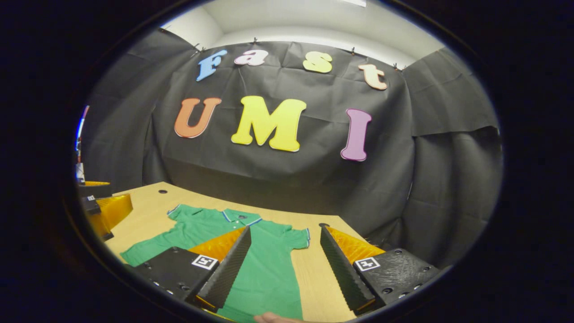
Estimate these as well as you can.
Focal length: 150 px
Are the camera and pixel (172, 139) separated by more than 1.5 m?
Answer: nope
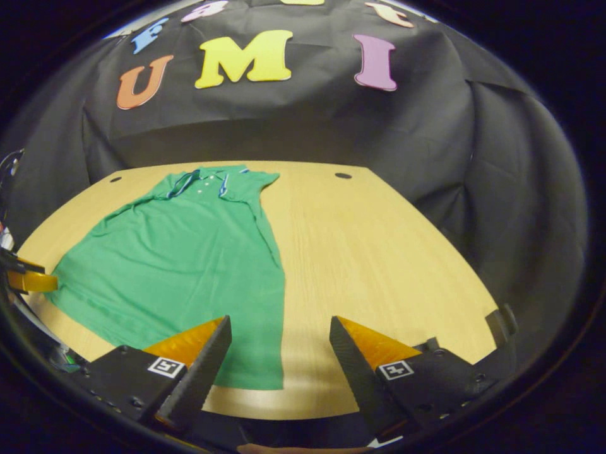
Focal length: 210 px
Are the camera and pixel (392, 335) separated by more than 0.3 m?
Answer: nope
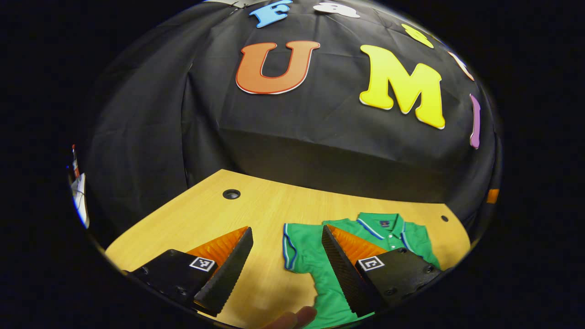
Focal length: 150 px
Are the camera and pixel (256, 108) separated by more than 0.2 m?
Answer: yep
